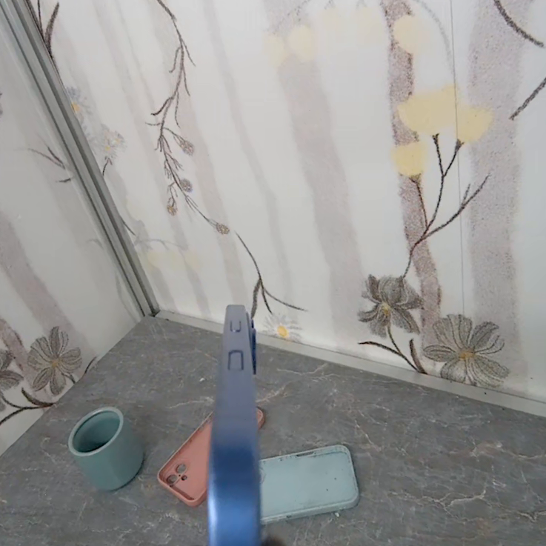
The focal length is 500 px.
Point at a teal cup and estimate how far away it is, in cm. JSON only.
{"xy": [105, 447], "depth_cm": 62.1}
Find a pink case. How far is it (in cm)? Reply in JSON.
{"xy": [184, 481], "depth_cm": 63.7}
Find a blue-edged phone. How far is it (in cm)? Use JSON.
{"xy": [228, 542], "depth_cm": 7.3}
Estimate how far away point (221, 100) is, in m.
0.650
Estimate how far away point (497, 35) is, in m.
0.441
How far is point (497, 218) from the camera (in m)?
0.530
